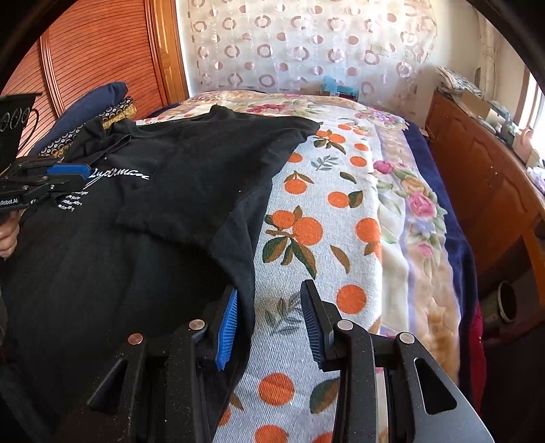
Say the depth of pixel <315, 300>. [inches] 3.6
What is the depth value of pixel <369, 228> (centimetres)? 16.5
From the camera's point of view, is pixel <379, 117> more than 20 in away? Yes
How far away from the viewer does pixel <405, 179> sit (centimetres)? 60.6
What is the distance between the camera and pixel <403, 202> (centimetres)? 53.8
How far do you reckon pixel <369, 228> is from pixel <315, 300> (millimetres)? 101
